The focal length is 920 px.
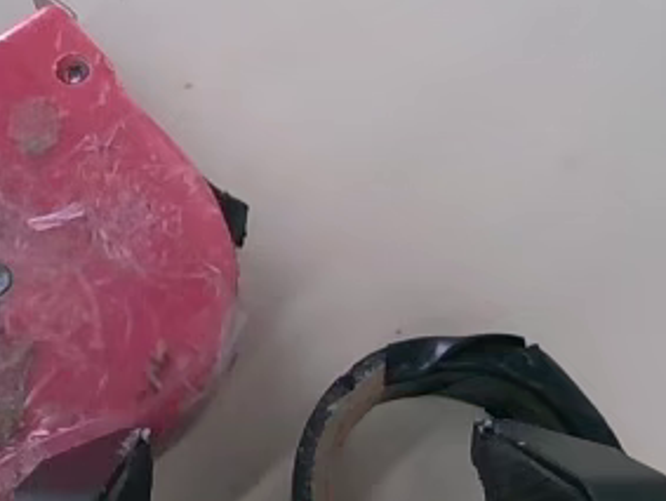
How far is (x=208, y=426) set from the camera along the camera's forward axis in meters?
0.120

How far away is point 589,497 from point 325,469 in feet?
0.147

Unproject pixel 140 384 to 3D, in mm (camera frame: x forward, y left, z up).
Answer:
(105, 23, -16)

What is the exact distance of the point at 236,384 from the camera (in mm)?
123

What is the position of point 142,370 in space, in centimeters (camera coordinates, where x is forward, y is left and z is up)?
(10.6, 2.2, -1.4)

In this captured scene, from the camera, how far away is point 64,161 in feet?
0.383

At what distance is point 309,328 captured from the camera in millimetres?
127

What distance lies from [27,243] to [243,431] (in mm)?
37

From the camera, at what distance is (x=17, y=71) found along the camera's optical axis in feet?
0.401

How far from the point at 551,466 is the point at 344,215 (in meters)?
0.063

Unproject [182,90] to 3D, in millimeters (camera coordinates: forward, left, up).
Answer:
(144, 23, 24)

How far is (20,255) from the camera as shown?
0.110 meters

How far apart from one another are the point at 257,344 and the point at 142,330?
0.072 ft

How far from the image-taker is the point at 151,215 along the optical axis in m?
0.114

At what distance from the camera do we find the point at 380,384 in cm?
11.6

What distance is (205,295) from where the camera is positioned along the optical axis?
111 millimetres

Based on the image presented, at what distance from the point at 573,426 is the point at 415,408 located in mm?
24
